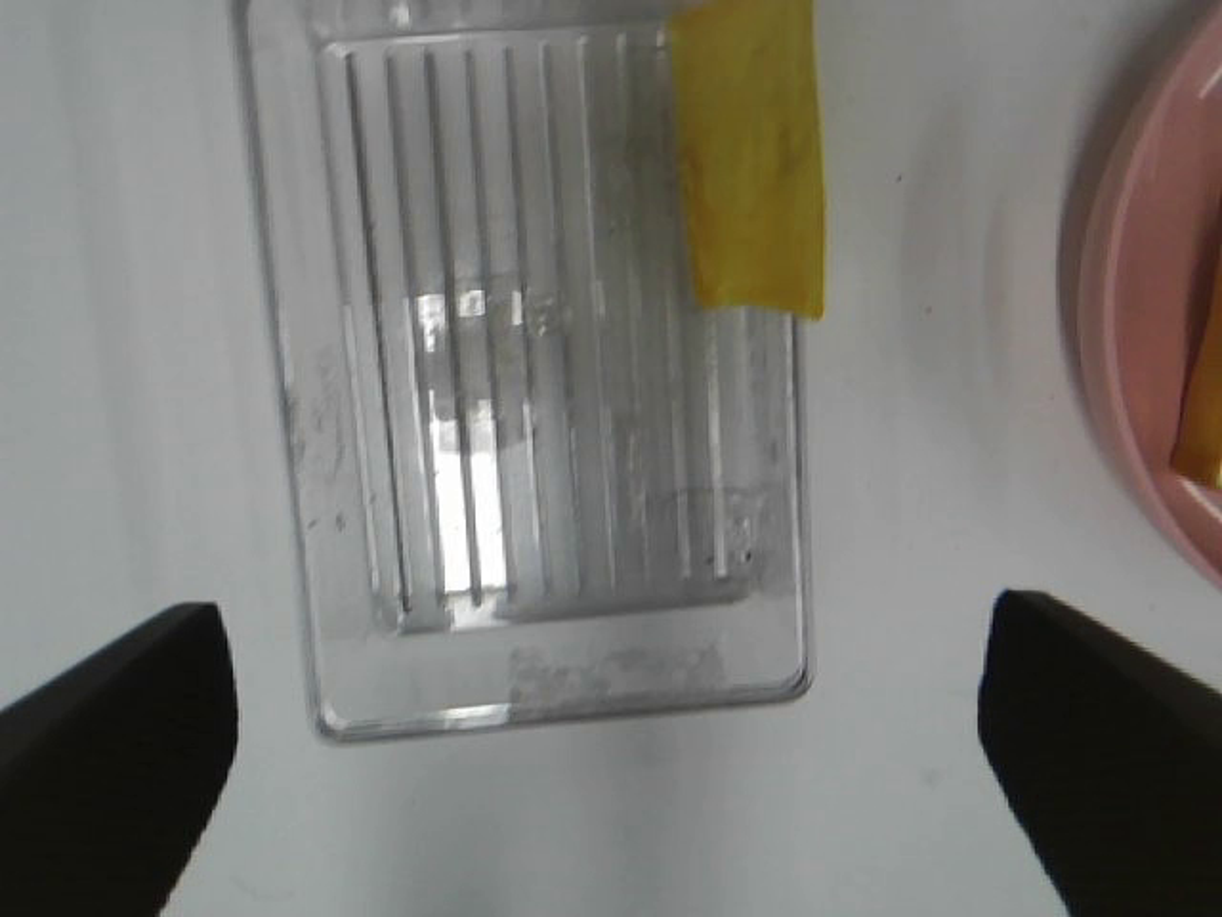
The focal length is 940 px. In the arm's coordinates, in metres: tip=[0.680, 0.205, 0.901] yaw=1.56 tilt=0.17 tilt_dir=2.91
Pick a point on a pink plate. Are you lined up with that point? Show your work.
Pink plate: pixel (1146, 287)
Spot straight below the gripper: (575, 409)
Error right in the picture ≈ 0.169 m
Error up in the picture ≈ 0.041 m
Picture right, in the arm's axes = (cos(yaw), sin(yaw)) = (cos(1.56), sin(1.56)) = (0.011, 1.000)
Picture up, in the arm's axes = (-sin(yaw), cos(yaw)) = (-1.000, 0.011)
Move = error right · picture right + error up · picture up = 0.169 · (0.011, 1.000) + 0.041 · (-1.000, 0.011) = (-0.039, 0.169) m
New position = tip + move = (0.680, 0.205) + (-0.039, 0.169) = (0.641, 0.374) m
Distance to move = √((-0.039)² + 0.169²) = 0.173 m
Lined up (within 0.02 m)? 0.173 ≥ 0.02, so no
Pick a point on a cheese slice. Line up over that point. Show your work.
Cheese slice: pixel (749, 161)
Spot straight below the gripper: (575, 409)
Error right in the picture ≈ 0.043 m
Error up in the picture ≈ 0.072 m
Picture right, in the arm's axes = (cos(yaw), sin(yaw)) = (cos(1.56), sin(1.56)) = (0.011, 1.000)
Picture up, in the arm's axes = (-sin(yaw), cos(yaw)) = (-1.000, 0.011)
Move = error right · picture right + error up · picture up = 0.043 · (0.011, 1.000) + 0.072 · (-1.000, 0.011) = (-0.072, 0.044) m
New position = tip + move = (0.680, 0.205) + (-0.072, 0.044) = (0.608, 0.249) m
Distance to move = √((-0.072)² + 0.044²) = 0.084 m
Already lined up (within 0.02 m)? 0.084 ≥ 0.02, so no
